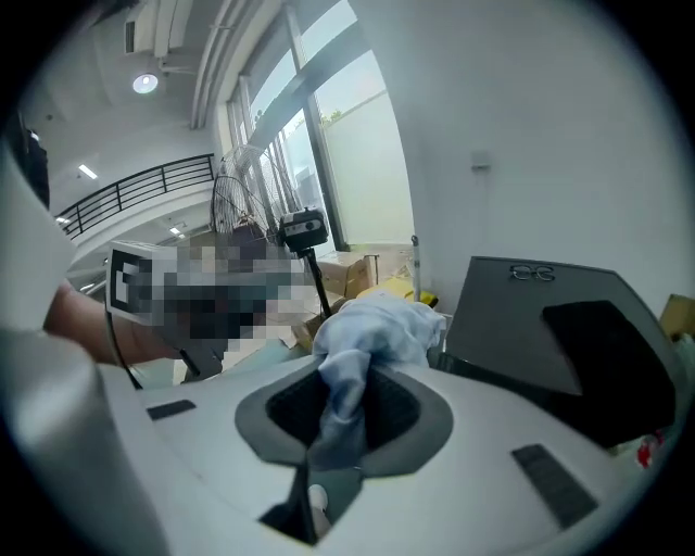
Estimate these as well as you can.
### How far does the camera sit from the surface at <460, 186>? Roughly is fine. Use a full sentence.
The photo places the surface at <460, 186> at a depth of 0.6 m.

### Depth reading at the surface at <358, 238>? Roughly is fine. Use a full sentence.
From where the picture was taken, the surface at <358, 238> is about 1.6 m away.

### Which lies at a shorter distance from the camera: the surface at <477, 179> or the surface at <362, 254>? Use a full sentence.
Of the surface at <477, 179> and the surface at <362, 254>, the shallower in depth is the surface at <477, 179>.

### How far are the surface at <390, 224> and the surface at <477, 179> from each other? Roughly is fine. Use a full sentence.
The 3D distance between the surface at <390, 224> and the surface at <477, 179> comes to 0.8 m.

### what is distance between the surface at <394, 269> and the surface at <326, 202>
Roughly is fine. Use a full sentence.
Going straight from the surface at <394, 269> to the surface at <326, 202> covers 1.0 m.

### Given 3 m, is the surface at <390, 224> nearer the camera than that?
Yes.

